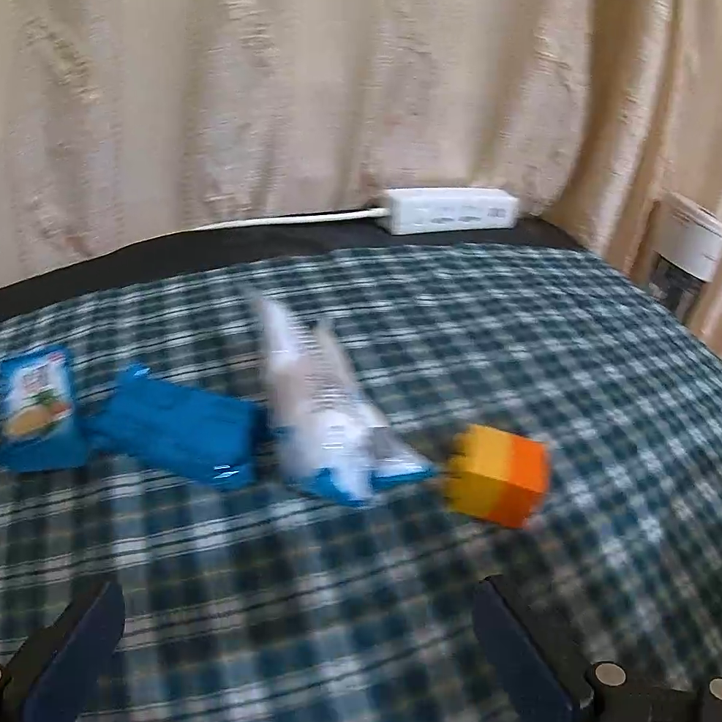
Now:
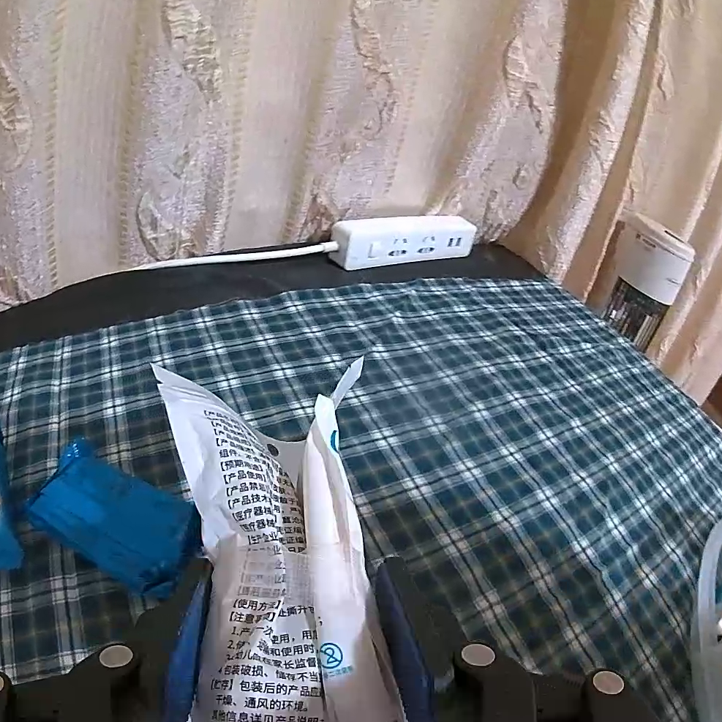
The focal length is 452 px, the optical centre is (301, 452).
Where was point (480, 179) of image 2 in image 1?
[519, 154]
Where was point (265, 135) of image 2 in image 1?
[316, 109]
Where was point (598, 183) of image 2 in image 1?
[632, 160]
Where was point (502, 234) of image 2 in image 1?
[543, 209]
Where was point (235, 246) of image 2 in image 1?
[291, 210]
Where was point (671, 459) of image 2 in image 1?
[704, 411]
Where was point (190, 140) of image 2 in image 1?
[248, 112]
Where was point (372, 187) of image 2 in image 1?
[418, 159]
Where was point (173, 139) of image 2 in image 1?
[232, 110]
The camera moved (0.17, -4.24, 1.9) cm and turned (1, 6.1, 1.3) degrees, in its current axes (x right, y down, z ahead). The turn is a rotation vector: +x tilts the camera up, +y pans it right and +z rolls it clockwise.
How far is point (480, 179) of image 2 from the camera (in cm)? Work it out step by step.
Same point in image 1: (519, 154)
Lens distortion: too large to triangulate
Depth: about 41.8 cm
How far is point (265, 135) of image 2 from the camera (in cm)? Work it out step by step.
Same point in image 1: (316, 109)
Lens distortion: too large to triangulate
Depth: about 32.1 cm
